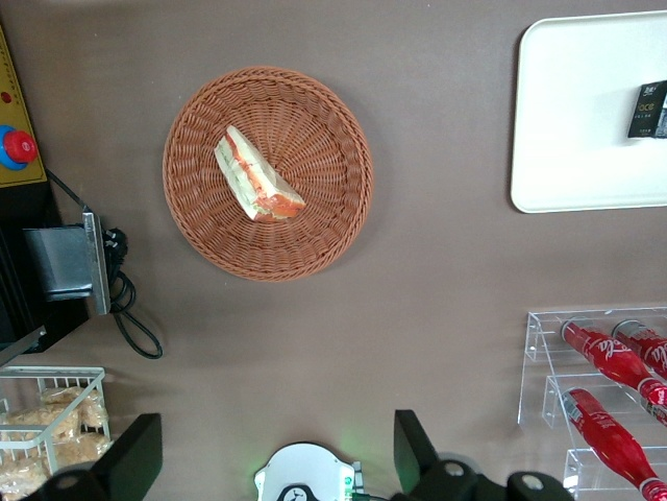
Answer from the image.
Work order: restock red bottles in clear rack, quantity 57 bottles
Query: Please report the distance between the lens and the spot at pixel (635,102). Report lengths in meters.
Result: 0.577
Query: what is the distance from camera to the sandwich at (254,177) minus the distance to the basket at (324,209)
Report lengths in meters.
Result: -0.104
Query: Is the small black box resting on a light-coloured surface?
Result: Yes, the small black box is on a white tray.
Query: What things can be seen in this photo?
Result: There is a sandwich in a round wicker basket, a white tray with a small black box, red bottles in a clear rack, a white crate of bagged items, a yellow panel with a red button, and parts of a gripper.
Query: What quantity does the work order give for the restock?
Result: 57 bottles
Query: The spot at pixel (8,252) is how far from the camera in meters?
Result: 0.522
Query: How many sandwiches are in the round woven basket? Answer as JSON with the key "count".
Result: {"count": 1}
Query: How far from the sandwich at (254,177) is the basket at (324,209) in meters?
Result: 0.137
